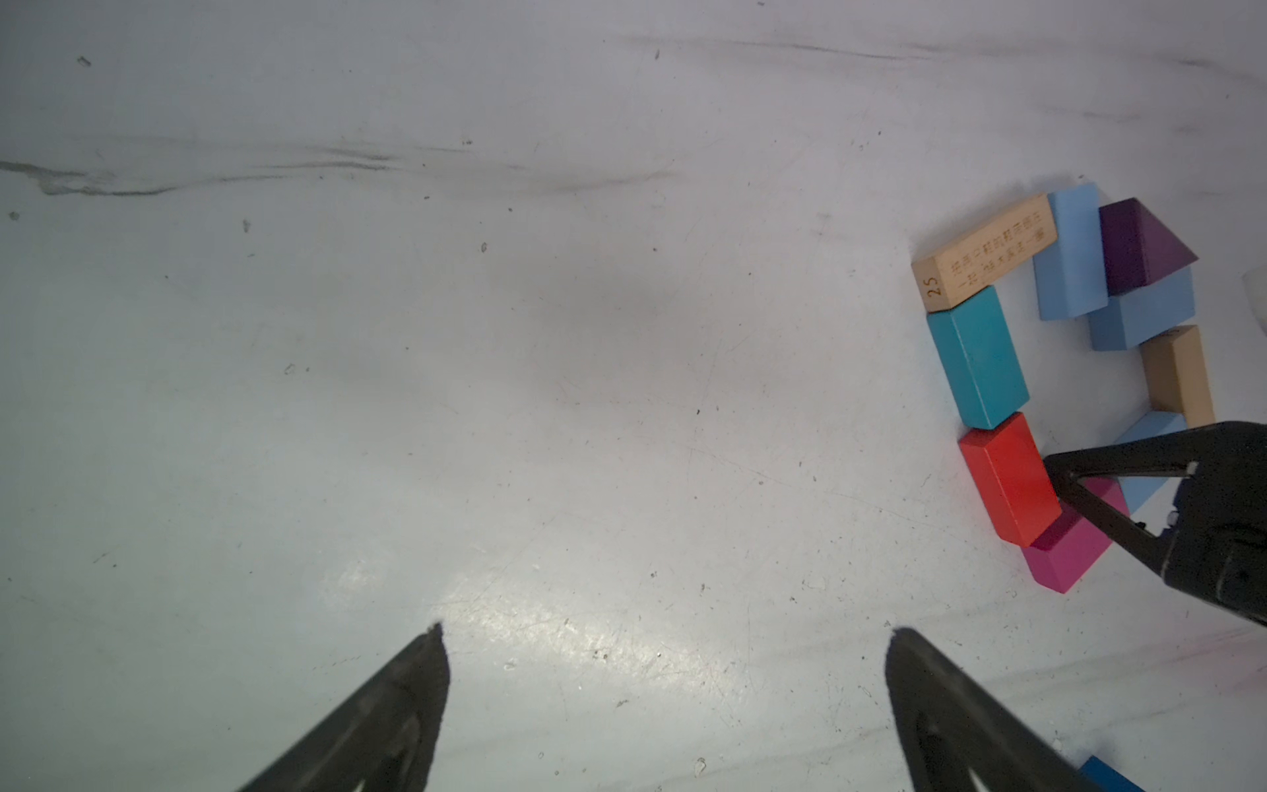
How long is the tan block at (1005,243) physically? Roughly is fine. 8 centimeters
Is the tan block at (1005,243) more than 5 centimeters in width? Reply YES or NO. NO
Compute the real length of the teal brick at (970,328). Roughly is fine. 6 centimeters
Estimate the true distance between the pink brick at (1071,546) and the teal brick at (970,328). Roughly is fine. 13 centimeters
